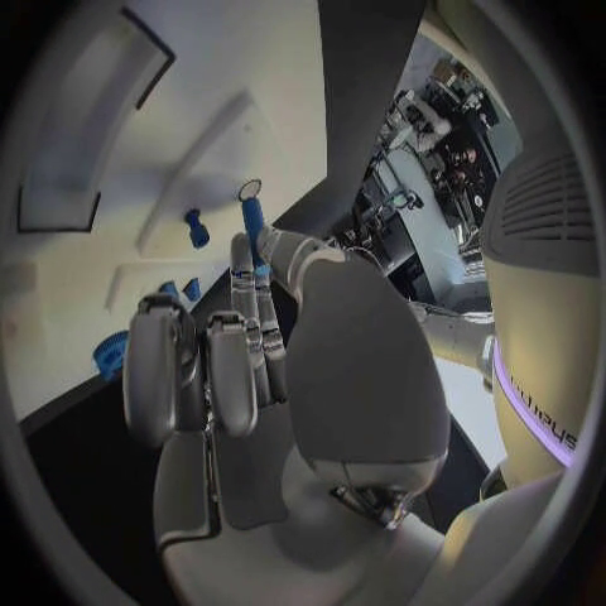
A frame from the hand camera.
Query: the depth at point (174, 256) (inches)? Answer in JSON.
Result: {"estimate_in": 5.0}
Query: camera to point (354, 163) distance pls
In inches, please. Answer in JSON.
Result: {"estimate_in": 9.0}
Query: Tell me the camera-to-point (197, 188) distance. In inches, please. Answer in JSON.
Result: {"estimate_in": 3.5}
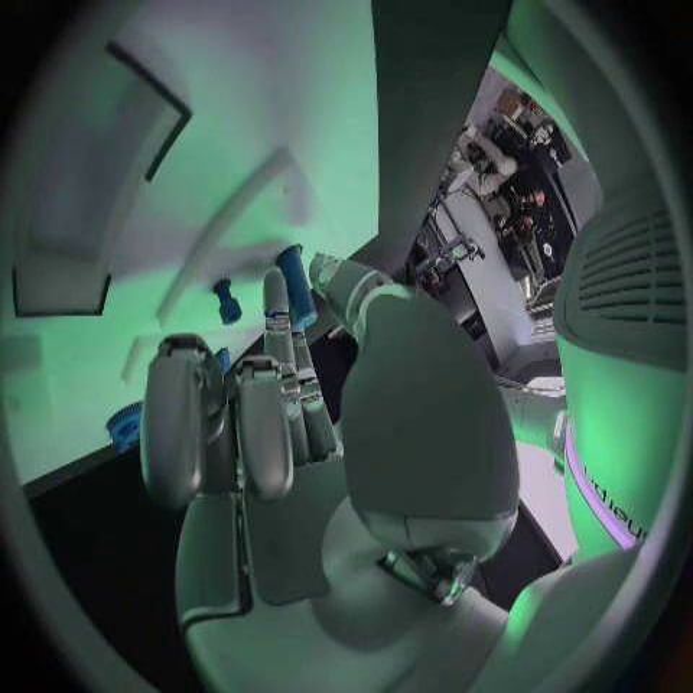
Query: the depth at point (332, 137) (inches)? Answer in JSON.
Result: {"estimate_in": 3.0}
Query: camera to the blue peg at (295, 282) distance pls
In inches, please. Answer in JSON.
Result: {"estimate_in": 4.9}
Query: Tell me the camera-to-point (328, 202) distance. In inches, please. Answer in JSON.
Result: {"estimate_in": 4.7}
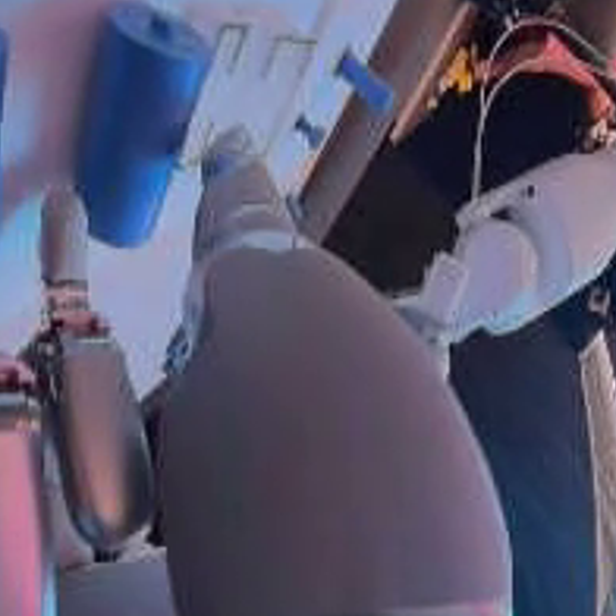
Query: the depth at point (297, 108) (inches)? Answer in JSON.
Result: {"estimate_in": 10.6}
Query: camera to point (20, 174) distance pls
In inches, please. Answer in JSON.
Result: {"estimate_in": 4.2}
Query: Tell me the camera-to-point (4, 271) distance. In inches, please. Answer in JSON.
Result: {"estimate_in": 4.9}
